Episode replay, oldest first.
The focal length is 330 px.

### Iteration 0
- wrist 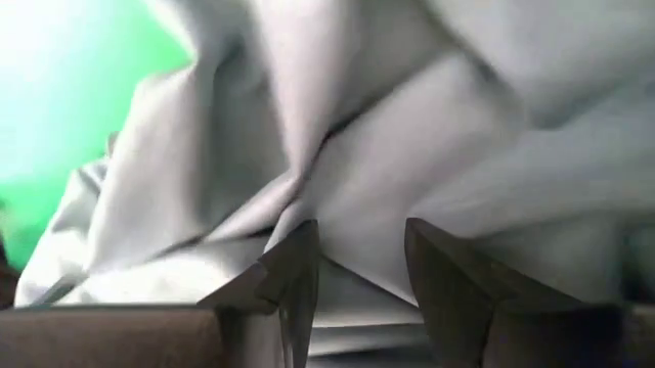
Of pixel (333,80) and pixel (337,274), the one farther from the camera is pixel (337,274).
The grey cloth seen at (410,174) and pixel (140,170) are ninety millimetres apart.

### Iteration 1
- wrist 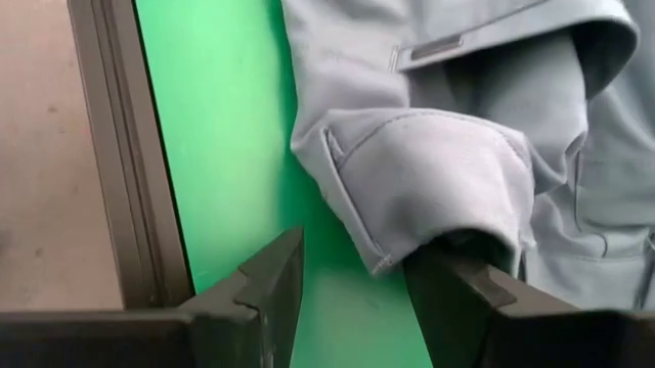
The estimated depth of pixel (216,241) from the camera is one hundred nineteen millimetres.
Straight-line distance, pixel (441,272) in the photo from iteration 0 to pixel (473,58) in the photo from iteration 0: sixty millimetres.

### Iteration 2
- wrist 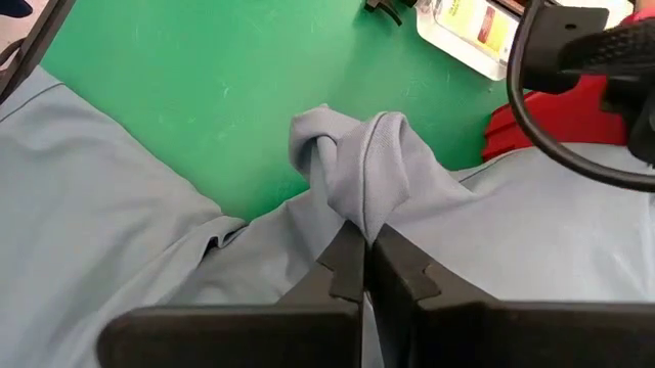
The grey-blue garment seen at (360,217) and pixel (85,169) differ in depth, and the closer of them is the grey-blue garment seen at (360,217).
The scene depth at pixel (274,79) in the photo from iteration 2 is three hundred ninety-one millimetres.

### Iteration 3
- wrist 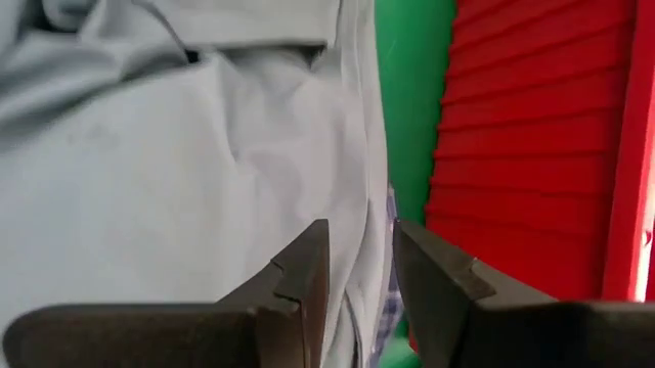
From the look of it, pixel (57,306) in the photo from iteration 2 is two hundred sixty-three millimetres from the camera.
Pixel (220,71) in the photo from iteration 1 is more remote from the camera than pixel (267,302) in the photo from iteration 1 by seventy-three millimetres.

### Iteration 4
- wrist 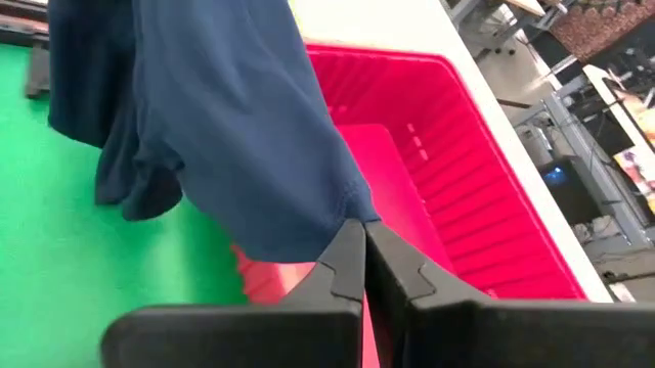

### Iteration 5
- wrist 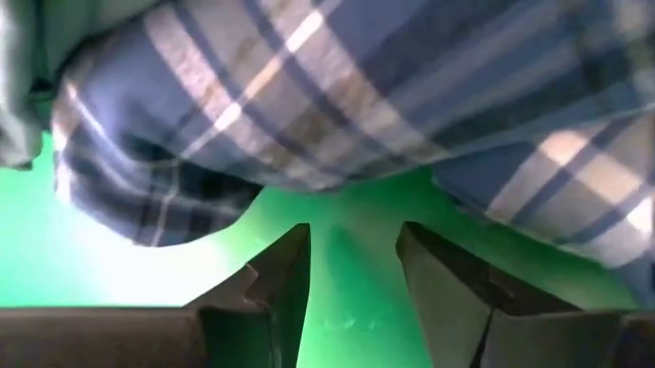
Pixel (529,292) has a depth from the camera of sixty-one millimetres.
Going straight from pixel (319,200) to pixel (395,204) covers twenty-seven millimetres.
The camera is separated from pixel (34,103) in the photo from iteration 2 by two hundred ninety millimetres.
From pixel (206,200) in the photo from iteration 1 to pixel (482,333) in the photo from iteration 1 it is ninety-five millimetres.
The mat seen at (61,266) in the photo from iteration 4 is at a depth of three hundred eighty-one millimetres.
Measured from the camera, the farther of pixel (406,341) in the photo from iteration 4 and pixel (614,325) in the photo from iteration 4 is pixel (406,341) in the photo from iteration 4.
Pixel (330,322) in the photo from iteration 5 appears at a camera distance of one hundred thirteen millimetres.
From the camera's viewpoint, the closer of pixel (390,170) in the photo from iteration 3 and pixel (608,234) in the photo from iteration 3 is pixel (608,234) in the photo from iteration 3.
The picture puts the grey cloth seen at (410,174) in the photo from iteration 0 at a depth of one hundred six millimetres.
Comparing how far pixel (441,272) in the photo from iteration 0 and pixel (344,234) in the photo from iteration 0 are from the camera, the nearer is pixel (441,272) in the photo from iteration 0.
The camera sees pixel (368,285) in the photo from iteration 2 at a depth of ninety-one millimetres.
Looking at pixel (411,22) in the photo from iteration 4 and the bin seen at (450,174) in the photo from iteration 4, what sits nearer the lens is the bin seen at (450,174) in the photo from iteration 4.
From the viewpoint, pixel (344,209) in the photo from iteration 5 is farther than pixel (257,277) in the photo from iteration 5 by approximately fifty millimetres.
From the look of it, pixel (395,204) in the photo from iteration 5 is one hundred twelve millimetres from the camera.
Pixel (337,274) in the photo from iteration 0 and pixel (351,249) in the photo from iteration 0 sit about twelve millimetres from each other.
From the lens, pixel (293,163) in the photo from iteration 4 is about one hundred thirty-two millimetres away.
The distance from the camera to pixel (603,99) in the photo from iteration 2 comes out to two hundred ten millimetres.
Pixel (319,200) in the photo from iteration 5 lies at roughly one hundred twenty millimetres from the camera.
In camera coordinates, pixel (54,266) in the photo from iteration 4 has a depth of three hundred seventy-eight millimetres.
